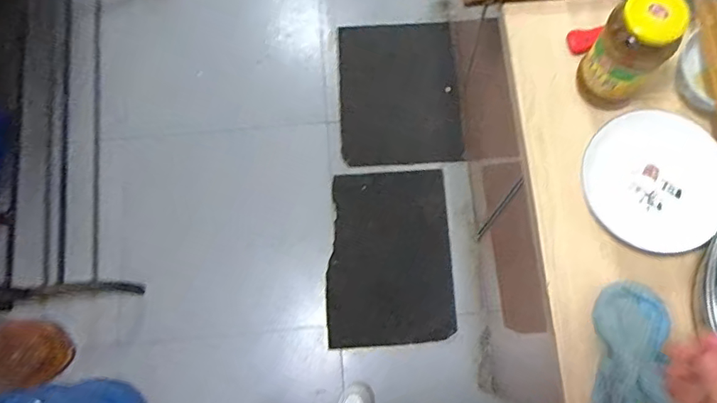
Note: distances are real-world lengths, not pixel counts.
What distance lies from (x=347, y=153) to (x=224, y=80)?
45.1 centimetres

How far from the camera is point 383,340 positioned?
4.328ft

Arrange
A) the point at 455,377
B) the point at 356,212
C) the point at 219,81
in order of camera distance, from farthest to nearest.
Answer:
the point at 219,81, the point at 356,212, the point at 455,377

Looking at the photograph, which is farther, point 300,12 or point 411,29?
point 300,12

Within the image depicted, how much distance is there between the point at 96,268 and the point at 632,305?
1.31 m

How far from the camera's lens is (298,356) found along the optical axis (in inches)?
52.09

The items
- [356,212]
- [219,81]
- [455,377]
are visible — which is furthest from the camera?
[219,81]

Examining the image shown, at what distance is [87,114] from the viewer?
153.0 centimetres

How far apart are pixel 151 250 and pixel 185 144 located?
0.33 m

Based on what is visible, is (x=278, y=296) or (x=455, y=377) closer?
(x=455, y=377)

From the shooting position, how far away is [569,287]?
0.62 m

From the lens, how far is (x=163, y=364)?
1397mm

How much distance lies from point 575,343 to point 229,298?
3.541ft

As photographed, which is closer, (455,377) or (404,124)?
(455,377)

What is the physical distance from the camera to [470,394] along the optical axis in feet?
4.12

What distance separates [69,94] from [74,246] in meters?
0.44

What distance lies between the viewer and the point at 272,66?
5.231 feet

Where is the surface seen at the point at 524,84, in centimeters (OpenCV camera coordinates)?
(23.7, -16.6, 70.1)

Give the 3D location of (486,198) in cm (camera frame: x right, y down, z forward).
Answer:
(35.0, -0.7, 133.5)

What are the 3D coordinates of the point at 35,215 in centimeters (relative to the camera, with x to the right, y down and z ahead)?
(-82.9, 3.8, 138.2)

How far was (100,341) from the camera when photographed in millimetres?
1381

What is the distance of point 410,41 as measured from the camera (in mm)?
1465

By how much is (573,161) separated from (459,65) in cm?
72.0
